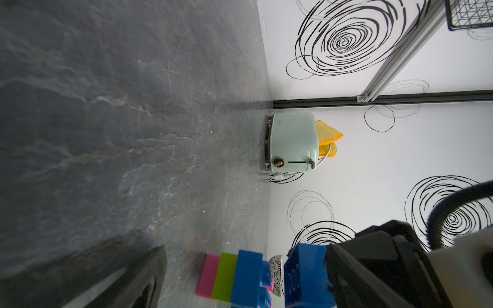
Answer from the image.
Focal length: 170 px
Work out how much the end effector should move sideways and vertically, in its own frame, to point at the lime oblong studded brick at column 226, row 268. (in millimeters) 15 millimeters left / 58 millimeters down
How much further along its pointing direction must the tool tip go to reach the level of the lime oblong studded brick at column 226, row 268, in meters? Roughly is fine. Roughly 0.03 meters
